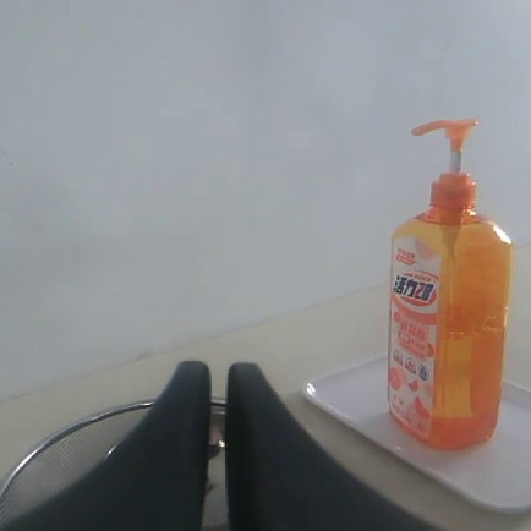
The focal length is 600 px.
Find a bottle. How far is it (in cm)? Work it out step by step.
Location: (450, 330)
Edges: (444, 451), (459, 120)
Size in pixels = √((459 − 444)² + (451 − 120)²) = 331 px
Real size ≈ 27.8 cm
Depth = focal length × real size / size in pixels = 600 × 27.8 / 331 = 50.4 cm
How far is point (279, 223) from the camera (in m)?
0.788
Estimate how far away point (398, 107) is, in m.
0.846
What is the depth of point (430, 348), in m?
0.490
